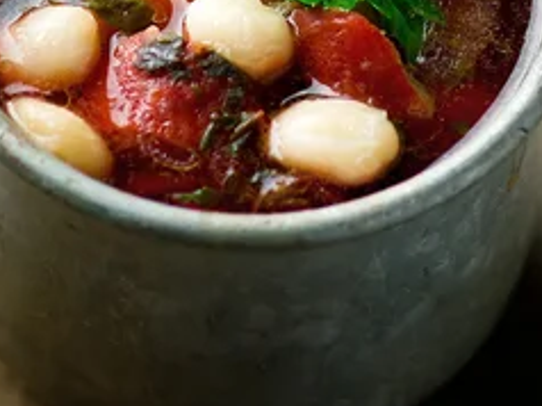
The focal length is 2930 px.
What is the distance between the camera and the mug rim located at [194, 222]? 33.2 cm
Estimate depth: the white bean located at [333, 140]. 35.2 cm
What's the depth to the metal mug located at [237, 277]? 34.1 cm
